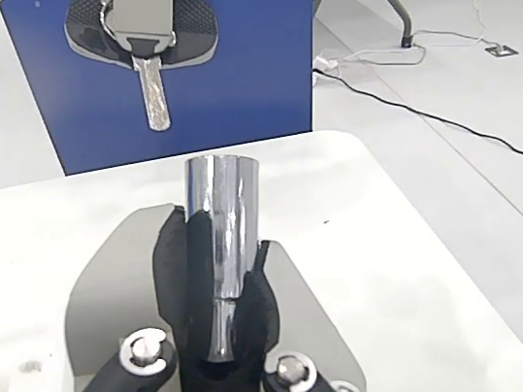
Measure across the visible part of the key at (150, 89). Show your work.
Real size ≈ 2.6 cm
Opposite edges: (144, 59), (160, 131)
Size in the image = √((160 − 144)² + (131 − 59)²) = 74 px
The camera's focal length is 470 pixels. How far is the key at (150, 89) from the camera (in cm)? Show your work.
Distance from the camera = focal length × real size / size in the image = 470 × 2.6 / 74 = 16.5 cm
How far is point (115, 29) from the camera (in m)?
0.163
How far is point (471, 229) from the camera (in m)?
1.382
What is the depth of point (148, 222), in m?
0.115
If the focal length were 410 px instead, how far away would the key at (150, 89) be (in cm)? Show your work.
Distance from the camera = focal length × real size / size in the image = 410 × 2.6 / 74 = 14.4 cm
